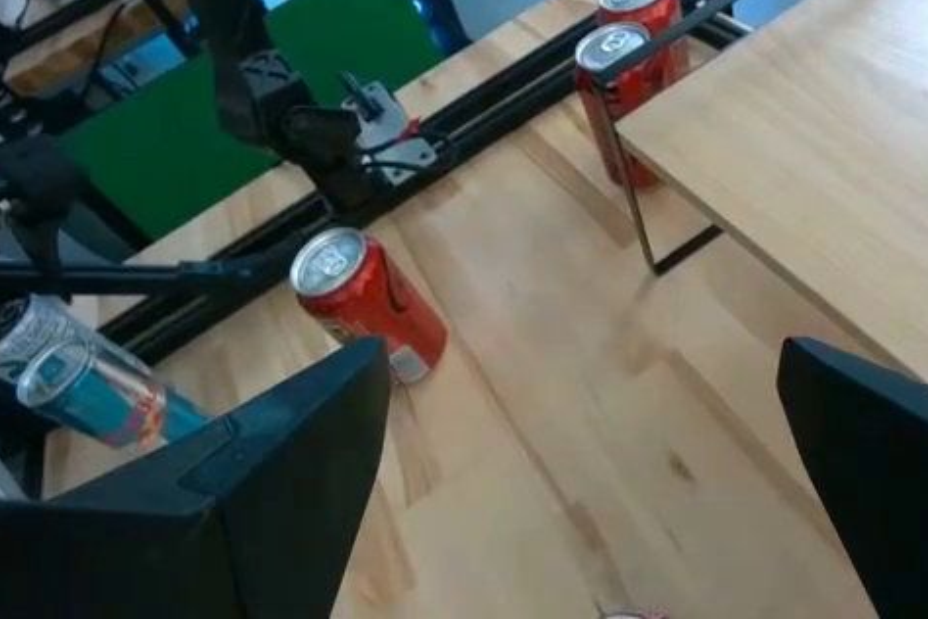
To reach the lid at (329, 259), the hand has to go left.
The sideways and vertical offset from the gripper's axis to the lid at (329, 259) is 148 mm left and 88 mm down.
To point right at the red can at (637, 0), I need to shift 62 mm right and 71 mm up.
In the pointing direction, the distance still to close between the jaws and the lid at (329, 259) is 293 mm.
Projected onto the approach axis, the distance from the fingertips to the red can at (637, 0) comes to 429 mm.
